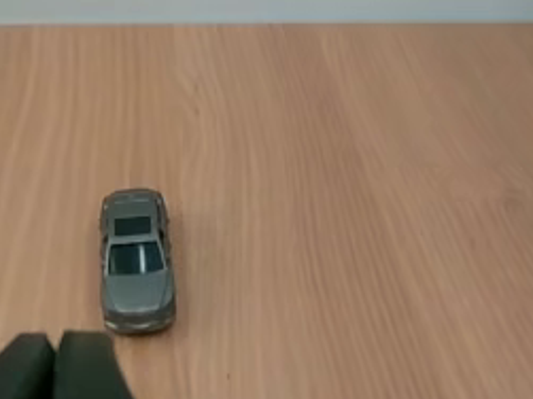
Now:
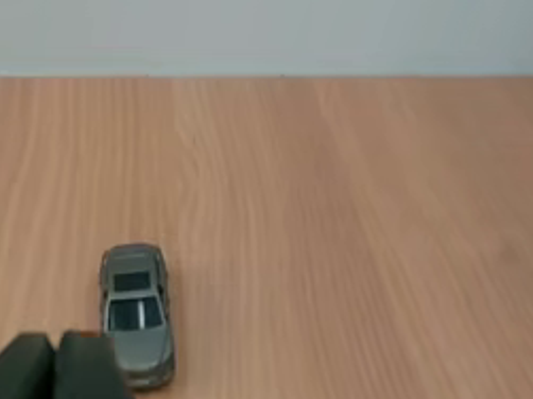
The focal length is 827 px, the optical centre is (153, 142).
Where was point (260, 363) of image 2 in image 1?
[261, 307]
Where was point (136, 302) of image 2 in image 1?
[137, 246]
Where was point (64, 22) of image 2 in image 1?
out of view
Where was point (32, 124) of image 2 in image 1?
[31, 71]
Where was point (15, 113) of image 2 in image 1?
[14, 61]
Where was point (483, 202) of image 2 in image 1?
[487, 148]
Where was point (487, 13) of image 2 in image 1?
out of view
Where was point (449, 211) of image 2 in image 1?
[452, 156]
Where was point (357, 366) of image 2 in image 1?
[359, 308]
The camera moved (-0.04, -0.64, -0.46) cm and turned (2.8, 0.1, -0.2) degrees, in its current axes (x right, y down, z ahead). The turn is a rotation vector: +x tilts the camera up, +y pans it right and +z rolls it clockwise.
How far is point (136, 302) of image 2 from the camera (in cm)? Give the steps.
Match in image 1: (137, 246)
Lens distortion: small
Without the rotation = (137, 246) rotated by (-2.8, -0.1, 0.2) degrees = (135, 287)
Parallax in y = 287 - 302 = -15 px
Pixels from centre = 287 - 142 = 145 px
Depth = (focal length * move down - pixels from centre * move ahead) / parallax = (827 * (-0.64) - 145 * (-0.46)) / (-15) = (-529.28 - (-66.7)) / (-15) = -462.58 / (-15) = 30.8 cm
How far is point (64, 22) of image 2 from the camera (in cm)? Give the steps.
Match in image 1: out of view, so can't triangulate
Depth by eye ~ 47.8 cm
